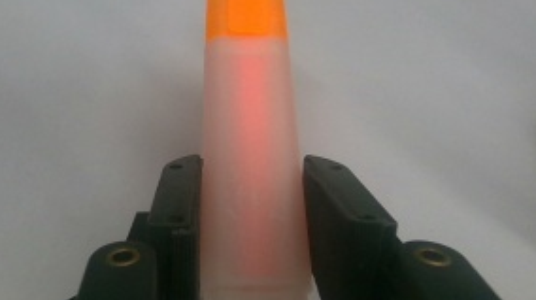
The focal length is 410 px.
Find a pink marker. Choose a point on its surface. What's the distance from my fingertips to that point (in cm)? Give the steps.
Where the fingertips would meet: at (240, 187), depth ~ 11.2 cm
Pink marker: at (251, 172), depth ~ 8.9 cm
Ahead = object depth - fingertip depth = 8.9 - 11.2 = -2.3 cm
Right of the fingertips ~ 0.1 cm
Down from the fingertips ~ -0.5 cm
Total distance = sqrt(ahead**2 + right**2 + down**2) = sqrt((-2.3)**2 + 0.1**2 + (-0.5)**2) = 2.4 cm
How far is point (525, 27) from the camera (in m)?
0.22
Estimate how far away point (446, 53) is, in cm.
20.3
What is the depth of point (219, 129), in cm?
9.4
